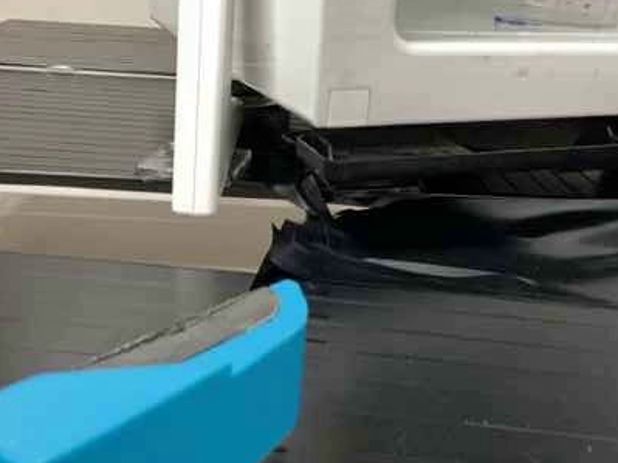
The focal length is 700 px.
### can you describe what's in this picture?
a blue gripper part with a grey pad is in front of a white appliance, with some crumpled shiny black material beneath it and a dark, streaky surface below.

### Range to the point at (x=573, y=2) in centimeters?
roughly 41.0 cm

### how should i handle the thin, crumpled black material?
pull gently so it doesn't tear

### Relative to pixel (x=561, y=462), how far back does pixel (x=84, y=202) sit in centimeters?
roughly 18.8 cm

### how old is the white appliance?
i can't tell its age from a photo.

